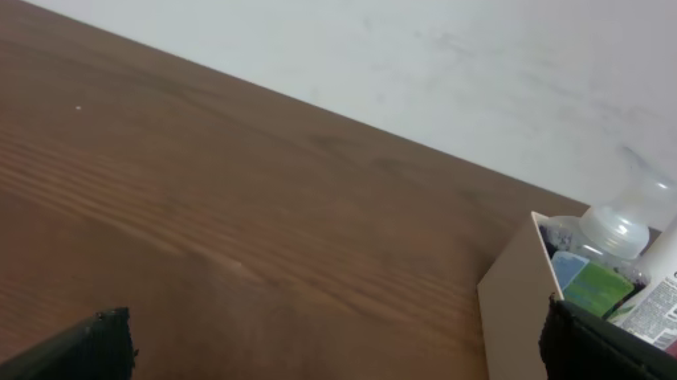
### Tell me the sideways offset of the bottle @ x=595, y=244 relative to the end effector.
Best guess: 18.6 centimeters right.

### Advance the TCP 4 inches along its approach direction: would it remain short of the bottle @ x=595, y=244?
yes

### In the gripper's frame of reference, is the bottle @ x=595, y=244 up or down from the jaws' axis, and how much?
Move the gripper 10.3 centimeters down.

